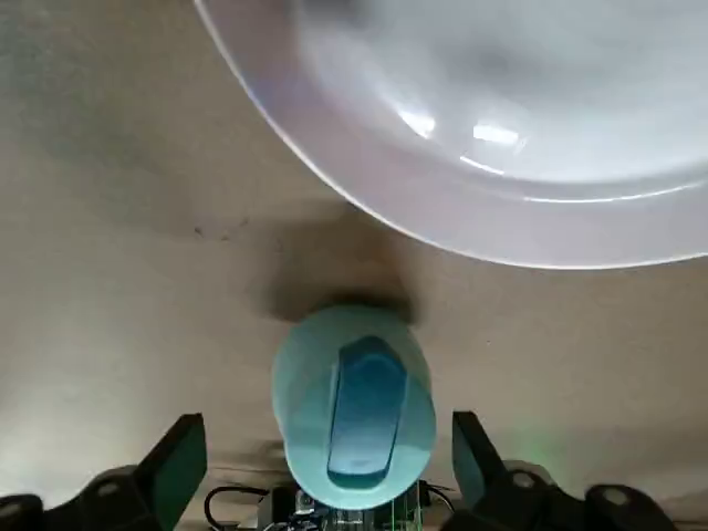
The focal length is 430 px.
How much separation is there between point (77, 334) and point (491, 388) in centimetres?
22.3

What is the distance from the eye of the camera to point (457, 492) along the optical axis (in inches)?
19.44

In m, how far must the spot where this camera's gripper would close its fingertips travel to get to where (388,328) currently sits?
0.039

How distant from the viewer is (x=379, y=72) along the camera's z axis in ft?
0.310

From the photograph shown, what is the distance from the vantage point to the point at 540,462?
0.385m

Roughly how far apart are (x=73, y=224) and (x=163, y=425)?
0.219 meters

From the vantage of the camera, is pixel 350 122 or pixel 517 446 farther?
pixel 517 446

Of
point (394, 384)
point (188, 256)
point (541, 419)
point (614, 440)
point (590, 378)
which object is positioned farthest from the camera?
point (614, 440)

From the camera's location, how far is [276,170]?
0.125 m

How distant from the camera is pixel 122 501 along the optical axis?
9.2cm

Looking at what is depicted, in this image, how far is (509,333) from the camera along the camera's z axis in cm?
19.9

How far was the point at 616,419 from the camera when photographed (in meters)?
0.292

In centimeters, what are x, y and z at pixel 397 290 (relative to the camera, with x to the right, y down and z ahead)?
(1.7, 0.9, 17.2)

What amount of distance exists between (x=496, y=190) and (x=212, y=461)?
1.261 ft

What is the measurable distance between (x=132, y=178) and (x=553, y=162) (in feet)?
0.398

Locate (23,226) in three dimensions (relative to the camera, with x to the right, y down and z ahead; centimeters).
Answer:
(-11.3, -1.4, 14.4)

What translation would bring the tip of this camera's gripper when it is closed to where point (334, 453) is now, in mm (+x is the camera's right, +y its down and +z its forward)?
(2, 6, -17)

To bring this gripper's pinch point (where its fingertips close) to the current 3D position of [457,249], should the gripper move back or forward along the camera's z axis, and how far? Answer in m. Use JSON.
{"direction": "back", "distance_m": 0.038}

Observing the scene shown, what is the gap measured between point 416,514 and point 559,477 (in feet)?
0.525

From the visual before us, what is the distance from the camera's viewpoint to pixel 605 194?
12.2 centimetres

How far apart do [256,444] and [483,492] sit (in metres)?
0.289

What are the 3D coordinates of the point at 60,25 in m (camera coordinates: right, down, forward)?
(-0.065, -0.053, 0.093)

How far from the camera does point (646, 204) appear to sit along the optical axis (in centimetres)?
12.1

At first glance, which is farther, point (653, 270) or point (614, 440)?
point (614, 440)

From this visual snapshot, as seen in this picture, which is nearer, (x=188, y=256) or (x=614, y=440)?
(x=188, y=256)

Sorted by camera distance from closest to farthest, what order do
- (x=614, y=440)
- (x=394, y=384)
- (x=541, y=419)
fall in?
1. (x=394, y=384)
2. (x=541, y=419)
3. (x=614, y=440)

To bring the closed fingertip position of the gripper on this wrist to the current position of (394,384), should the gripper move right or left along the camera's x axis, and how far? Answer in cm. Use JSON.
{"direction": "right", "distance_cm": 2.1}
